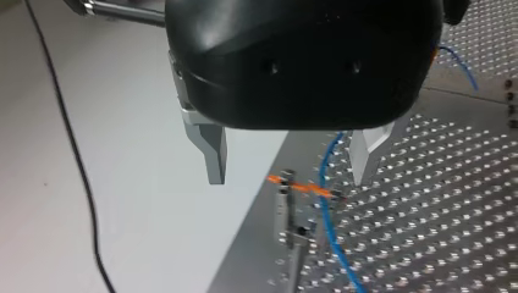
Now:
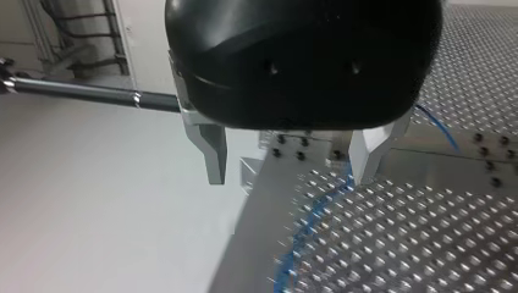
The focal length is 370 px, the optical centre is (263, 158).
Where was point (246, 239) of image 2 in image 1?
[291, 151]
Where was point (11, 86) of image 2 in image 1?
[90, 8]
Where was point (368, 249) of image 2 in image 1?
[389, 167]
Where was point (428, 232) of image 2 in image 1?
[442, 158]
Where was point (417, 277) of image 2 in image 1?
[425, 190]
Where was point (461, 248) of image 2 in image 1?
[467, 173]
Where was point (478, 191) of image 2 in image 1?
[495, 130]
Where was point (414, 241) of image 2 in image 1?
[429, 164]
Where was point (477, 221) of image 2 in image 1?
[487, 154]
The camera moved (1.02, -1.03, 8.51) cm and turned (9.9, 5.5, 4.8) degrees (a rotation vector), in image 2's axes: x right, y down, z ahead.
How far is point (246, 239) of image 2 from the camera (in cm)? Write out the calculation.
In image 1: (291, 151)
Lens distortion: small
Without the rotation = (291, 151) rotated by (-9.9, -5.5, -4.8) degrees = (258, 214)
Disparity in y = 214 - 239 = -25 px
Pixels from centre = 214 - 158 = 56 px
Depth = (focal length * move down - pixels from centre * move ahead) / disparity = (370 * (-1.03) - 56 * 8.51) / (-25) = (-381.1 - 476.56) / (-25) = -857.66 / (-25) = 34.3 cm
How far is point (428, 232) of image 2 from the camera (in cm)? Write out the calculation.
In image 1: (442, 158)
Lens distortion: small
Without the rotation = (442, 158) rotated by (-9.9, -5.5, -4.8) degrees = (404, 208)
Disparity in x = 404 - 428 = -24 px
Pixels from centre = 404 - 263 = 141 px
Depth = (focal length * move right - pixels from centre * move ahead) / disparity = (370 * 1.02 - 141 * 8.51) / (-24) = (377.4 - 1199.91) / (-24) = -822.51 / (-24) = 34.3 cm
